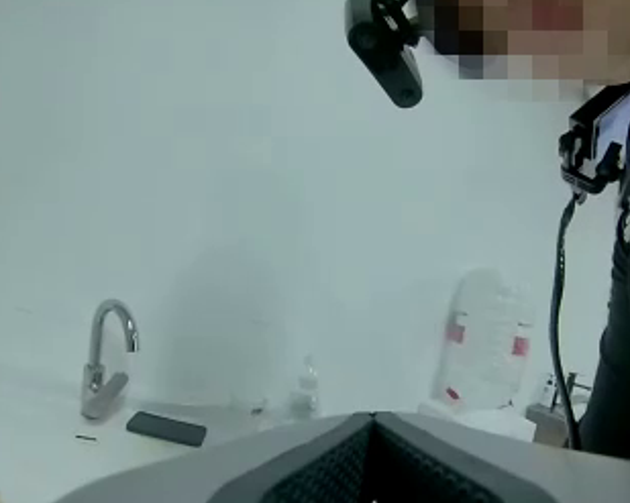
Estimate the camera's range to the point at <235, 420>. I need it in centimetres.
Its depth is about 64.9 centimetres.
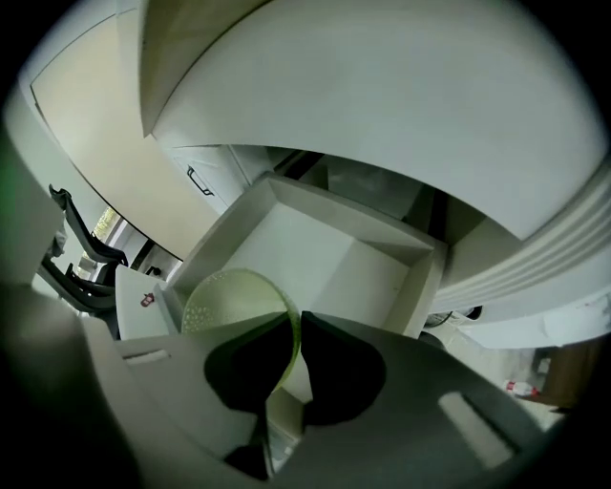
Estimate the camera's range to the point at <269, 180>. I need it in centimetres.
Its depth is about 20.3 centimetres.
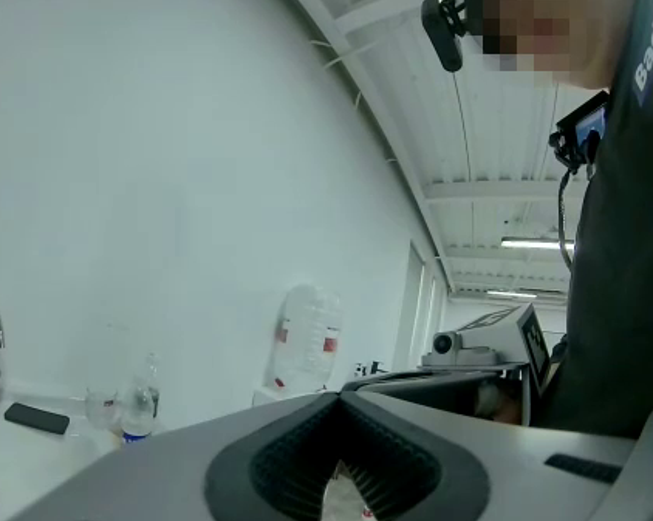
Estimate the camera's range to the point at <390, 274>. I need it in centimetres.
Its depth is about 207.1 centimetres.
